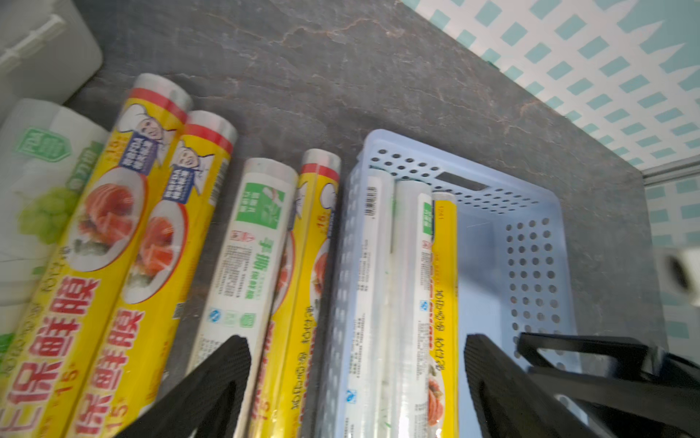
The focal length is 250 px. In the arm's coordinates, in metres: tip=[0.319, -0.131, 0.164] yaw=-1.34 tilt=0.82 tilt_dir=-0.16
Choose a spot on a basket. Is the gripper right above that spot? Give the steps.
Basket: at (514, 265)
Where the gripper would land: (298, 317)
Error right in the image ≈ 0.276 m
Error up in the image ≈ 0.047 m
Image right, in the arm's axes = (cos(yaw), sin(yaw)) = (cos(-1.34), sin(-1.34)) = (0.229, -0.973)
Image up, in the arm's axes = (-sin(yaw), cos(yaw)) = (0.973, 0.229)
Move = error right × image right + error up × image up = 0.276 × (0.229, -0.973) + 0.047 × (0.973, 0.229) = (0.109, -0.258) m
Goal = tip + move = (0.319, -0.131) + (0.109, -0.258) = (0.428, -0.389) m
Distance to move = √(0.109² + (-0.258)²) = 0.280 m
Lined up (within 0.02 m)? 0.280 ≥ 0.02, so no
